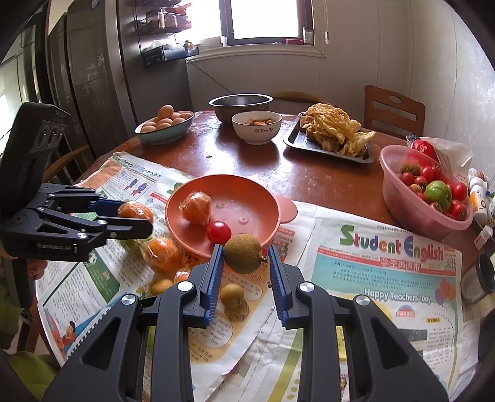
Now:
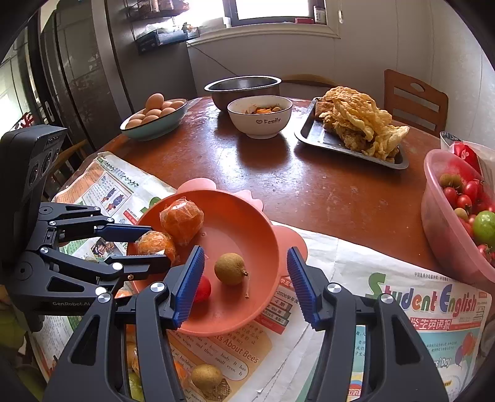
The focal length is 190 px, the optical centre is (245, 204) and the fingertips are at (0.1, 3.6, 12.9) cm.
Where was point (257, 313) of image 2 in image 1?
[263, 250]
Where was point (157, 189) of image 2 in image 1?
[179, 177]
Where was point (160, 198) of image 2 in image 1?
[183, 183]
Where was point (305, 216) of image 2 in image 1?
[292, 193]
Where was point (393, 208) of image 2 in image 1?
[359, 189]
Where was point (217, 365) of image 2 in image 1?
[239, 286]
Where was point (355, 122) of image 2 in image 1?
[330, 130]
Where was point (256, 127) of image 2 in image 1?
[254, 135]
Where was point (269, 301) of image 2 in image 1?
[271, 242]
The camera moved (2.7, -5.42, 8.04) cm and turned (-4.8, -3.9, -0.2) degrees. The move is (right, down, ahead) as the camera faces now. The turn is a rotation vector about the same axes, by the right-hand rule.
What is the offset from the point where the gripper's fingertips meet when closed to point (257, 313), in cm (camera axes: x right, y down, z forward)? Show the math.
Match in image 1: (263, 250)
Lens distortion: too large to triangulate
Depth: about 11.3 cm
Right of the camera: about 0.8 cm
Down from the camera: about 7.3 cm
From the fingertips = (right, down, depth) - fingertips = (0.8, 7.3, 11.3) - (0.1, 3.6, 12.9) = (0.7, 3.7, -1.6) cm
Between the fingers? no
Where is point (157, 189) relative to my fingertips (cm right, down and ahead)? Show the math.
Match in image 1: (179, 177)
Lens distortion: too large to triangulate
Depth: about 24.7 cm
Right of the camera: about -12.3 cm
Down from the camera: about -2.1 cm
From the fingertips = (right, down, depth) - fingertips = (-12.3, -2.1, 24.7) - (0.1, 3.6, 12.9) = (-12.4, -5.7, 11.8) cm
Between the fingers? no
